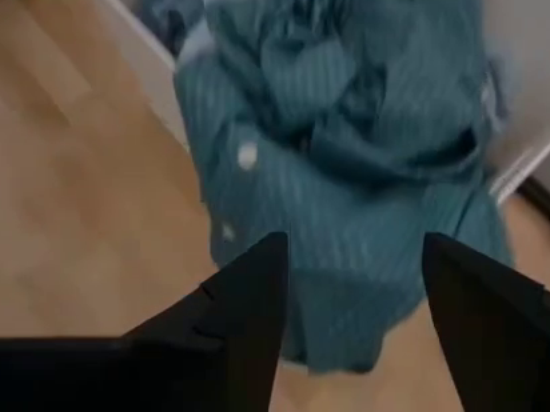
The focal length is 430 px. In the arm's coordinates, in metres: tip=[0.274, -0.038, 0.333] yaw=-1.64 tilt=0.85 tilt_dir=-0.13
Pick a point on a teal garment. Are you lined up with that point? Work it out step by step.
Teal garment: at (309, 99)
Spot straight below the gripper: (299, 362)
Gap right in the picture ≈ -0.006 m, ignoring height (the point only appears right of the landing spot because of the viewpoint)
Gap up in the picture ≈ 0.147 m
Picture right, in the arm's axes = (cos(yaw), sin(yaw)) = (cos(-1.64), sin(-1.64)) = (-0.069, -0.998)
Picture up, in the arm's axes = (-sin(yaw), cos(yaw)) = (0.998, -0.069)
Move = gap right × picture right + gap up × picture up = -0.006 × (-0.069, -0.998) + 0.147 × (0.998, -0.069) = (0.147, -0.004) m
Target = tip + move = (0.274, -0.038) + (0.147, -0.004) = (0.421, -0.042) m
Distance to move = √(0.147² + (-0.004)²) = 0.147 m
Lined up (within 0.02 m)? 0.147 ≥ 0.02, so no
